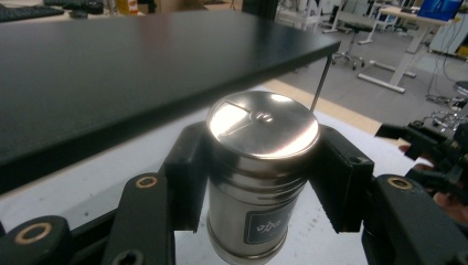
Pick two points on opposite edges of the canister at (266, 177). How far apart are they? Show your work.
Real size ≈ 3.1 cm
Edge pixels: (210, 177), (307, 177)
Apparent size = 307 − 210 = 97 px
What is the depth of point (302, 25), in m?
2.46
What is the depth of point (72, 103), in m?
0.12
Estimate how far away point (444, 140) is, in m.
0.34
